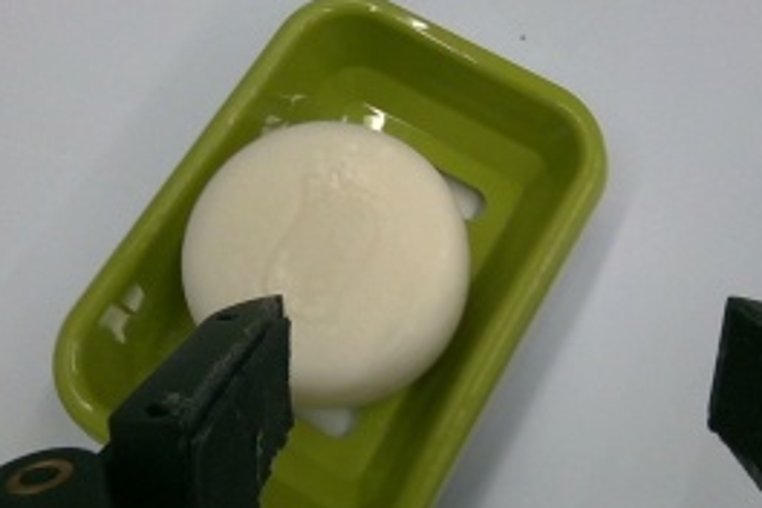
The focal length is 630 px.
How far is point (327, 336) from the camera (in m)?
0.14
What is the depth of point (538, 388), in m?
0.18
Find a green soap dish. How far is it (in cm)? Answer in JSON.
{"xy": [359, 64], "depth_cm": 18.4}
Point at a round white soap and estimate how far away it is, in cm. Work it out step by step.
Position in the image: (327, 223)
Endpoints: (223, 165), (440, 351)
Size in the image = √((440 − 223)² + (351 − 165)²) = 286 px
Real size ≈ 6.6 cm
Depth = focal length × real size ÷ size in the image = 630 × 6.6 ÷ 286 = 14.5 cm
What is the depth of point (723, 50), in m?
0.21
